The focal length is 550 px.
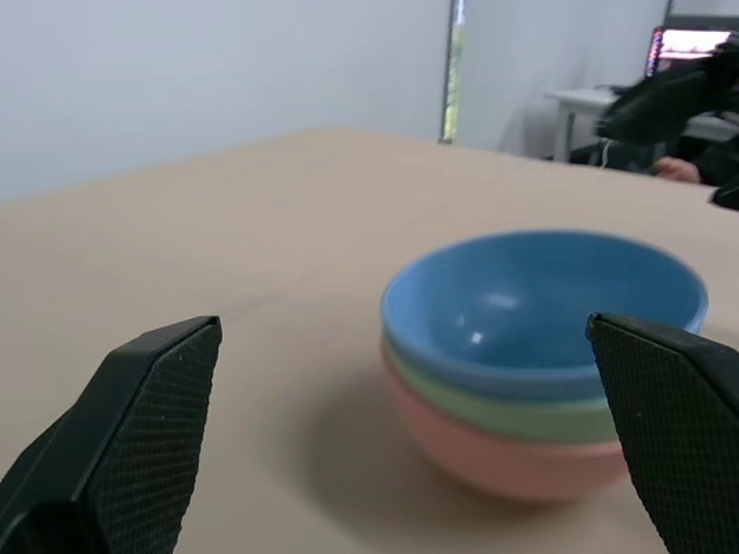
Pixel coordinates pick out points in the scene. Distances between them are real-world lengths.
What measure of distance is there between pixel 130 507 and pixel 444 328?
0.717 feet

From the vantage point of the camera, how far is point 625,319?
96 mm

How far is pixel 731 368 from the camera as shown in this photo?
7.2cm

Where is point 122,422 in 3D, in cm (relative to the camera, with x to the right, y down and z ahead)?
(-2.9, 1.7, 6.2)

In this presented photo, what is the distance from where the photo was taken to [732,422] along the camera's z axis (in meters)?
0.065

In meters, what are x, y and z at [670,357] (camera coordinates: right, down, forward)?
(0.043, 0.011, 0.078)

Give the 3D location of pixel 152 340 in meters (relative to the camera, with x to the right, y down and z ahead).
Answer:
(-0.033, 0.010, 0.082)

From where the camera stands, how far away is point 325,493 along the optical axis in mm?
233

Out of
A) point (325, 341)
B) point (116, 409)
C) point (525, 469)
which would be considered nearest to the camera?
point (116, 409)

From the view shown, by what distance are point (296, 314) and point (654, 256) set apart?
21.5 centimetres

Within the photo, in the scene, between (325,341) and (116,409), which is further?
(325,341)

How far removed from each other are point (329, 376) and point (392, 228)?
23.1 centimetres

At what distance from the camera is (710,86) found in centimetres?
25.6

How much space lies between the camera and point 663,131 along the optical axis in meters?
0.258

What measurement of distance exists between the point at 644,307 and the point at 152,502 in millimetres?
233

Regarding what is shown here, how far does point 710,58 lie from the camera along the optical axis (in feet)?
0.835

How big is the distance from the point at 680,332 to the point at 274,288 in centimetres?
33.3

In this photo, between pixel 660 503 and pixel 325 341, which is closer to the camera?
pixel 660 503

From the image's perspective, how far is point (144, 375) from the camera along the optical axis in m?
0.070

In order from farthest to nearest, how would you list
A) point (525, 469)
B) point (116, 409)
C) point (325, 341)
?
point (325, 341) → point (525, 469) → point (116, 409)

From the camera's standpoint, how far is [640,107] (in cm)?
25.2

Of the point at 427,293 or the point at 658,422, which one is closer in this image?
the point at 658,422
